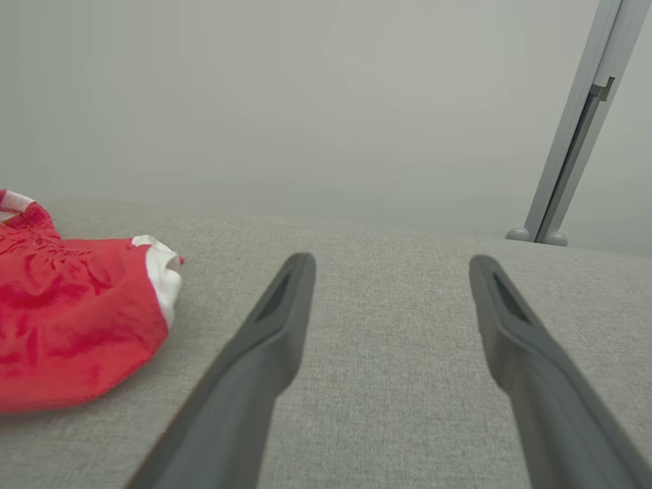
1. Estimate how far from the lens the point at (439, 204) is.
669 millimetres
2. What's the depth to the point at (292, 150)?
671 millimetres
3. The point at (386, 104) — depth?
605 millimetres
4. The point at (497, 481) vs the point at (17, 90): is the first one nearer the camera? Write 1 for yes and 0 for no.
1
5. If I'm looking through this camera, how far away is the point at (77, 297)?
251 millimetres
